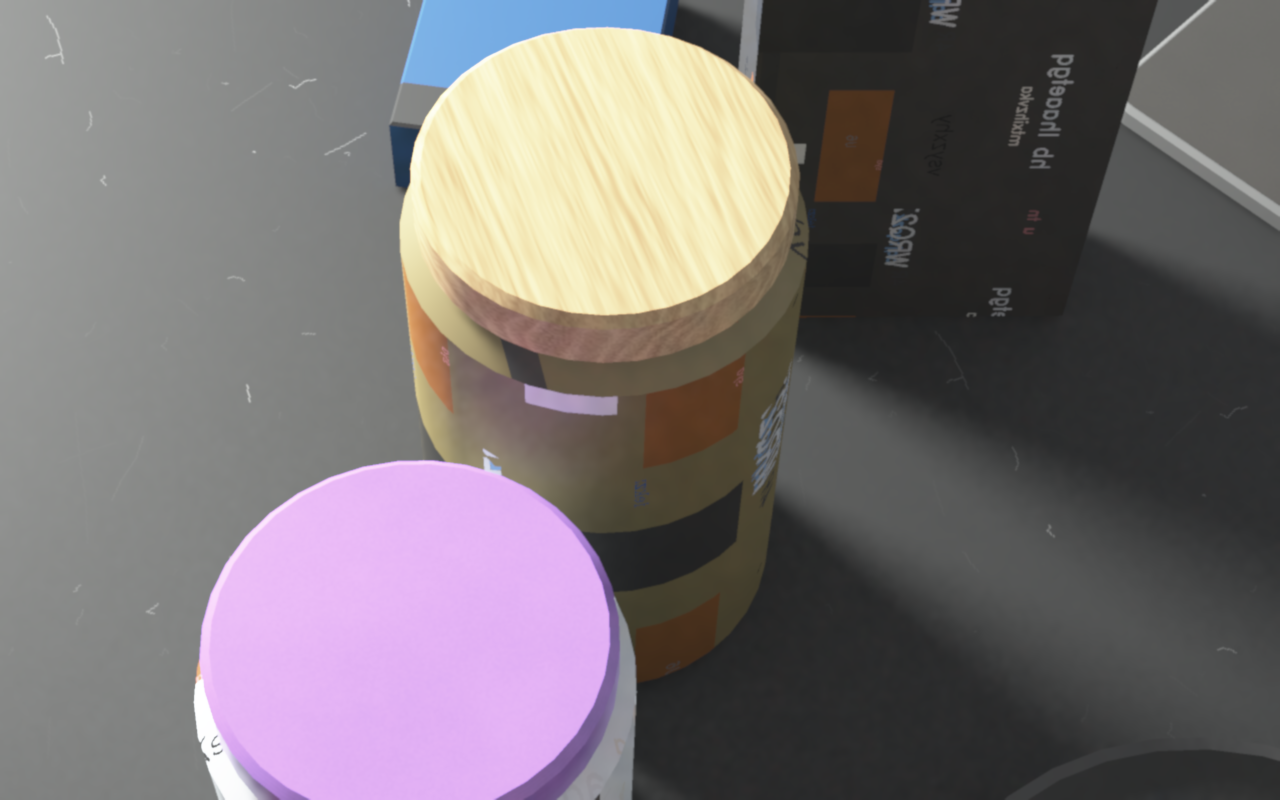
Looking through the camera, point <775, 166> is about 45 centimeters away.
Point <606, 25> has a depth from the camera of 64 centimeters.
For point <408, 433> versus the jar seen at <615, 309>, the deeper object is point <408, 433>.
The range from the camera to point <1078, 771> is 50 centimeters.
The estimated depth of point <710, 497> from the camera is 49 centimeters.
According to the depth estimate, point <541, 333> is 43 centimeters from the camera.
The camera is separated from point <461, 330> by 45 centimeters.
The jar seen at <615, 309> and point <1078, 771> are 16 centimeters apart.
